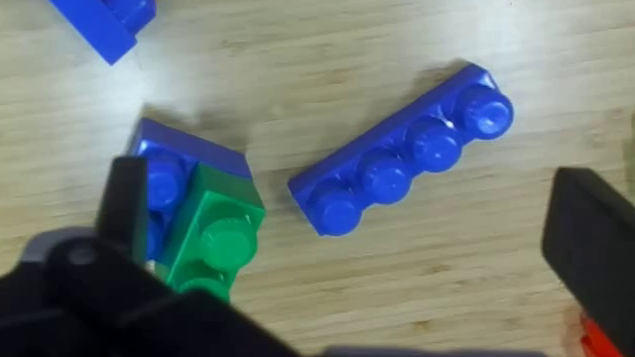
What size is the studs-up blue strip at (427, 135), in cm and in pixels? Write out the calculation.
Actual size: about 12.3 cm
Edge pixels: (305, 216), (499, 89)
Size in the image = sqrt((499 - 305)^2 + (216 - 89)^2) = 232 px
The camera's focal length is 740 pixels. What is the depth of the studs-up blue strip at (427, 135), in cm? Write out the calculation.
Depth = focal length * actual size / size in the image = 740 * 12.3 / 232 = 39.2 cm
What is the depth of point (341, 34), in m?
0.411
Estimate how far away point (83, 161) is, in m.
0.418
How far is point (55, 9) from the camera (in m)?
0.396
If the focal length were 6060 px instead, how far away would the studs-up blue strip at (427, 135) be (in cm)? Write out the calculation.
Depth = focal length * actual size / size in the image = 6060 * 12.3 / 232 = 321.3 cm
